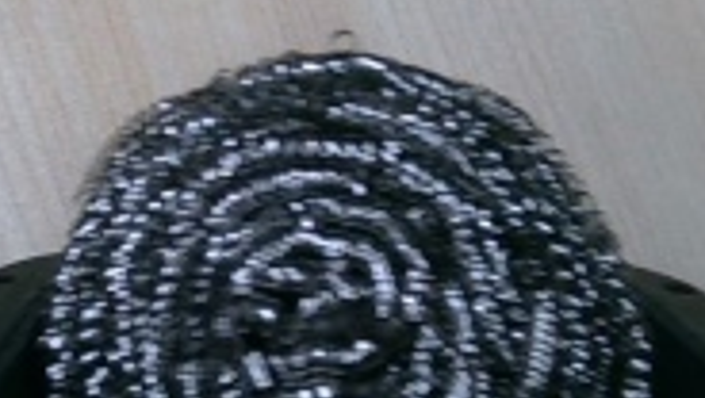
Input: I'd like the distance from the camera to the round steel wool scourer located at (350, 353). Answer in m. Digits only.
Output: 0.070
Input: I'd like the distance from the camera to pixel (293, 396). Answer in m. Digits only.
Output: 0.069
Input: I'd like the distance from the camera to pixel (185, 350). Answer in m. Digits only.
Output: 0.069
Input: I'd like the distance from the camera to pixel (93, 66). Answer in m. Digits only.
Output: 0.115
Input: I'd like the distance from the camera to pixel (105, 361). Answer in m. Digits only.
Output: 0.069
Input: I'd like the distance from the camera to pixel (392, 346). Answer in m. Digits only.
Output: 0.071
